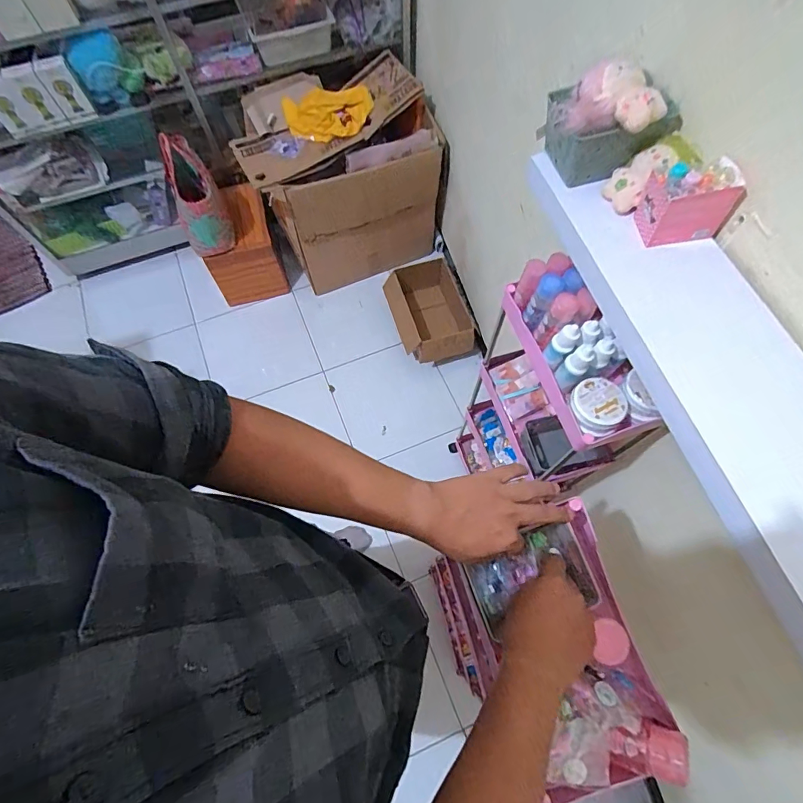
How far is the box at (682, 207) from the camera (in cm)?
54.9
